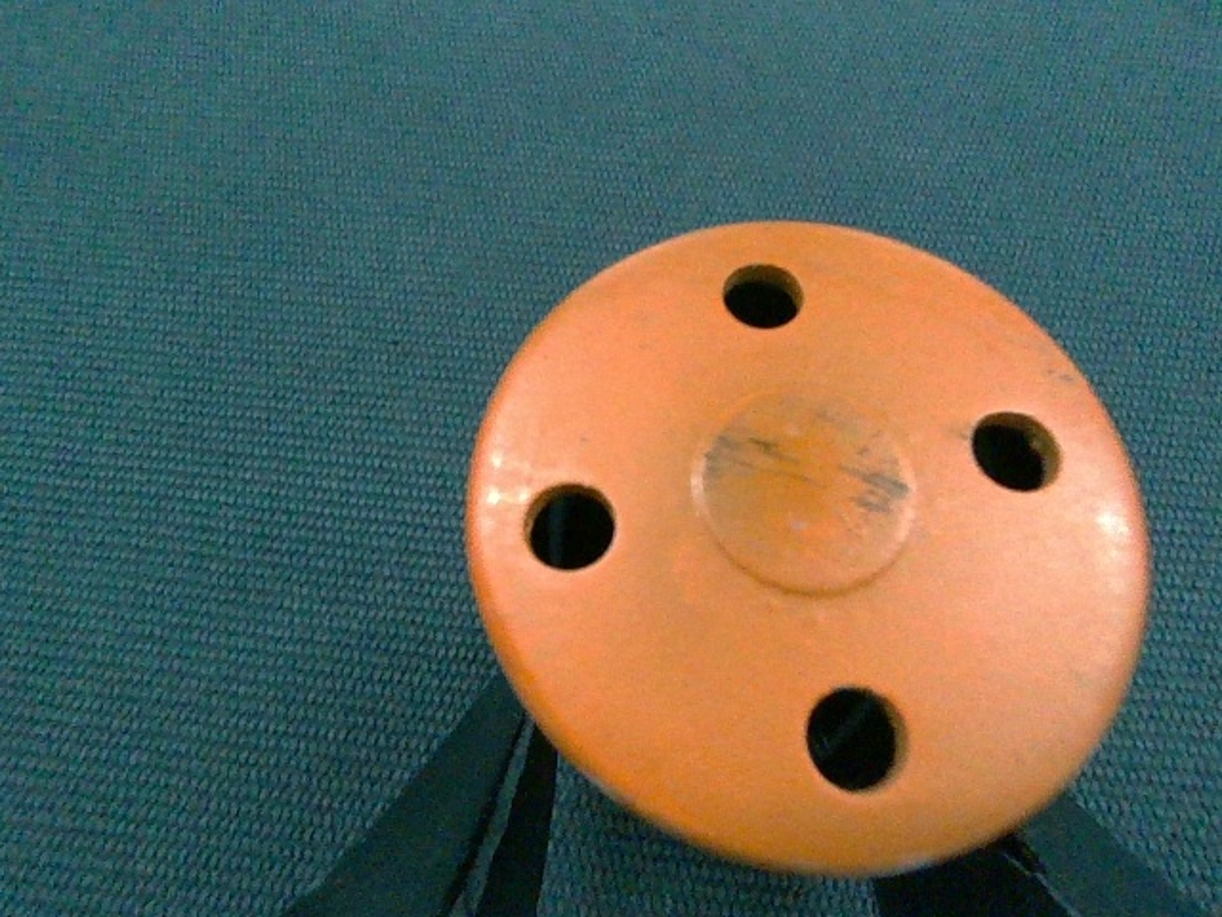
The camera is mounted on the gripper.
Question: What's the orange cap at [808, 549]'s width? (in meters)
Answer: Close to 0.057 meters.

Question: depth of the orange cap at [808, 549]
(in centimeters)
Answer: Around 6.2 centimeters.

